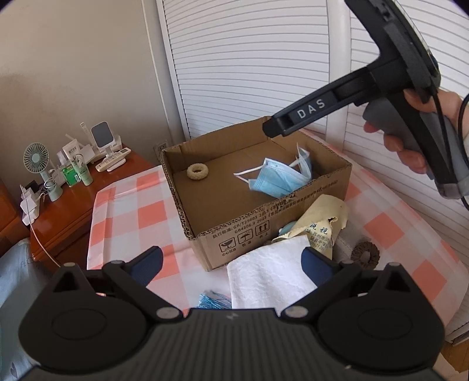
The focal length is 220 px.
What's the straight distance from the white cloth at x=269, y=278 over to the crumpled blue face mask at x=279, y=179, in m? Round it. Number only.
0.16
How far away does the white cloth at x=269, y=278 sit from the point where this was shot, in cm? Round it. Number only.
23
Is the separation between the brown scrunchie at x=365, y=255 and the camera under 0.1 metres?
nope
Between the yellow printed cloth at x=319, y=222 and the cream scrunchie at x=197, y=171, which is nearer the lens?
yellow printed cloth
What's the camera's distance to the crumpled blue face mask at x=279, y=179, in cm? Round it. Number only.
34
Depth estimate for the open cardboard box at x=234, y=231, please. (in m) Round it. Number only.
0.25
